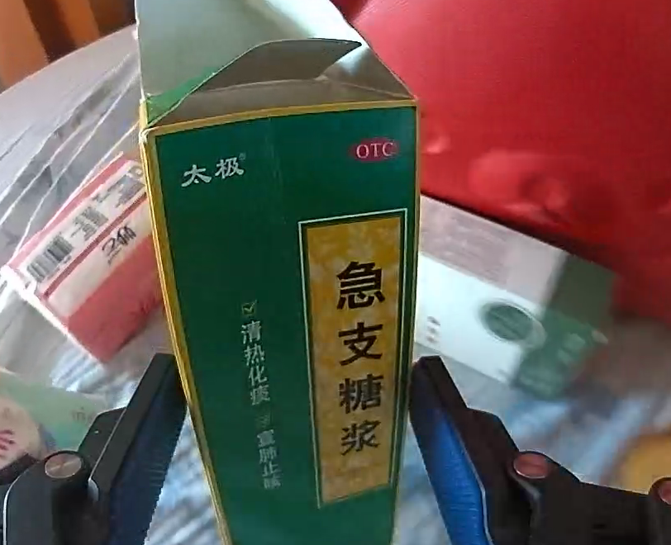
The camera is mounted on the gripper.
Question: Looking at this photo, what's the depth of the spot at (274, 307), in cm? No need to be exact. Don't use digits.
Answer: Ten centimetres

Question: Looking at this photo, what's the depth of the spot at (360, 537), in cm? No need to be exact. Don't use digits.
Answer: Thirteen centimetres

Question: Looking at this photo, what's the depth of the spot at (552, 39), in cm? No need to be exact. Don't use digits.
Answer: Seventeen centimetres

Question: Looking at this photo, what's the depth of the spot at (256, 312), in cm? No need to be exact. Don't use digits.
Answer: Ten centimetres

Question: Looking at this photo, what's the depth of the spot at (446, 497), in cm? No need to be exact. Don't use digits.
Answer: Nine centimetres

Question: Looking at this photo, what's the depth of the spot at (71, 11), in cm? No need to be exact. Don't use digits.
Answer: Sixty-five centimetres

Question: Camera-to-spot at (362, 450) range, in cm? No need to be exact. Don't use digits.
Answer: Twelve centimetres

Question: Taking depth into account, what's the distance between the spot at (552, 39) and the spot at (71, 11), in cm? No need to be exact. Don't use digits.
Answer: Seventy-six centimetres

